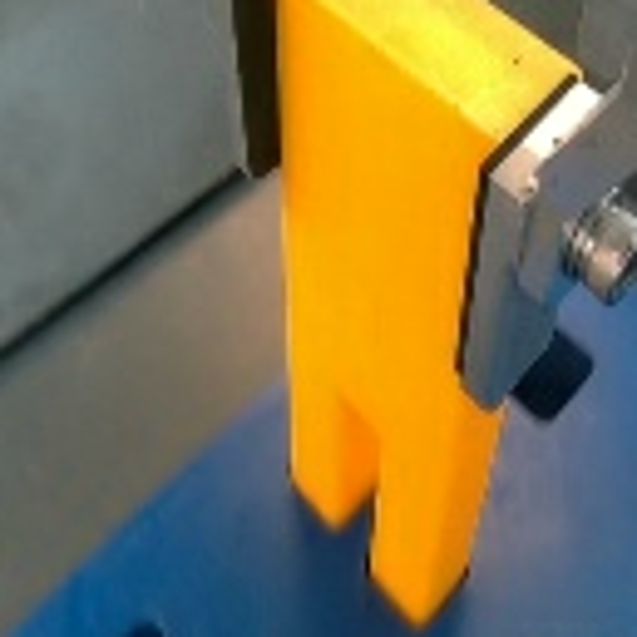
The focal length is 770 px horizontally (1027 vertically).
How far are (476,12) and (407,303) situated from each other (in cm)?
4.1

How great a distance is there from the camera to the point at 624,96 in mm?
100

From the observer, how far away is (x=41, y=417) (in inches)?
11.93

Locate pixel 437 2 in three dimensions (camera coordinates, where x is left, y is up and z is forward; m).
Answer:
(-0.020, 0.039, 0.129)

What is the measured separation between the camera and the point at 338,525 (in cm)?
21.6

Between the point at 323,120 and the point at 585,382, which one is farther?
the point at 585,382

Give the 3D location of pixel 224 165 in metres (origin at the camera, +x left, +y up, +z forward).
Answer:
(0.042, 0.052, 0.357)

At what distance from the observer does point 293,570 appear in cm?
21.1

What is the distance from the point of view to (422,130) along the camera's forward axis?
0.404 ft

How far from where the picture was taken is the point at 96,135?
334 mm

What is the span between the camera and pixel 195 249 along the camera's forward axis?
34.5 centimetres

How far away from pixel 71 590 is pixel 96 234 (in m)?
0.15

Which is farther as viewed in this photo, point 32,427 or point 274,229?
point 274,229

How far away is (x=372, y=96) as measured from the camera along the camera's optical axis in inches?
5.06

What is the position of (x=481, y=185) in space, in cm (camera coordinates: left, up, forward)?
(-2.5, 1.5, 11.6)

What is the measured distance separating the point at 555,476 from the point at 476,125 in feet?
0.42

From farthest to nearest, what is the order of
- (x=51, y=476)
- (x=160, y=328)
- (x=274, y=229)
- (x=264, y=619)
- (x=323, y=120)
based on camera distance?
1. (x=274, y=229)
2. (x=160, y=328)
3. (x=51, y=476)
4. (x=264, y=619)
5. (x=323, y=120)

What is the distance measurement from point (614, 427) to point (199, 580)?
0.417 feet

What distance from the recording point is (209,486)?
0.741ft

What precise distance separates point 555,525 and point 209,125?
0.21 meters

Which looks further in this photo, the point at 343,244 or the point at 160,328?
the point at 160,328

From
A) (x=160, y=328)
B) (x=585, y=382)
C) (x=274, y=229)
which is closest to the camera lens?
(x=585, y=382)
